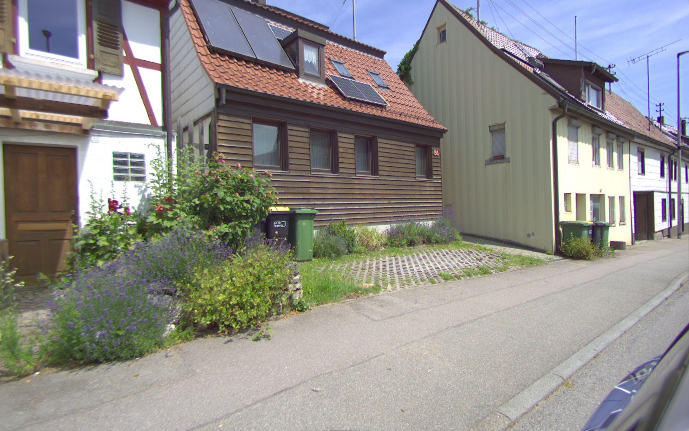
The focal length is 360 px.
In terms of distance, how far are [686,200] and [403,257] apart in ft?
84.7

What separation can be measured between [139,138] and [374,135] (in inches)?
230

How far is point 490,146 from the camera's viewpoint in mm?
12271

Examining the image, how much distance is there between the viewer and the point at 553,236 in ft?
35.2

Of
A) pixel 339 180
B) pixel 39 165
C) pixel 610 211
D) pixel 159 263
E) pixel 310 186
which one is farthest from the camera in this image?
pixel 610 211

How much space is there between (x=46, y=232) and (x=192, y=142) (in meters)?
2.65

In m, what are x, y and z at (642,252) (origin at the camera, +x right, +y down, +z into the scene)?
(10.49, 1.36, 12.36)

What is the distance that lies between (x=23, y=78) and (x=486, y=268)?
7.95m

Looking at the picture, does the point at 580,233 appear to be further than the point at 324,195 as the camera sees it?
Yes

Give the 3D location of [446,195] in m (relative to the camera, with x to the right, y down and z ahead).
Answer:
(4.09, -0.60, 13.66)

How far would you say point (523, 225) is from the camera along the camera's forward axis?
37.5 feet

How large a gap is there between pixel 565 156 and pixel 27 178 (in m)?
13.1

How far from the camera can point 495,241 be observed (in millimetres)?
11787

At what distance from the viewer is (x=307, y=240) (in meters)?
7.35

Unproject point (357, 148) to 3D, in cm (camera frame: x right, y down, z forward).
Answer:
(51, -169, 997)

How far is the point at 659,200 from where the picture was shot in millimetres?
17931

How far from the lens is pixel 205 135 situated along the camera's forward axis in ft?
24.4

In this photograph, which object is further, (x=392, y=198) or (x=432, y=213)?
(x=432, y=213)

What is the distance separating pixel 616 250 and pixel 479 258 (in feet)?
23.6

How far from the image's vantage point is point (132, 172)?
6119mm

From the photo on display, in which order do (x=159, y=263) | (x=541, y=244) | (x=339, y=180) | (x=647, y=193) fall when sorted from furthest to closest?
(x=647, y=193) → (x=541, y=244) → (x=339, y=180) → (x=159, y=263)

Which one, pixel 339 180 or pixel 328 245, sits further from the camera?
pixel 339 180

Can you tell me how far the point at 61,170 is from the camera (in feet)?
18.2
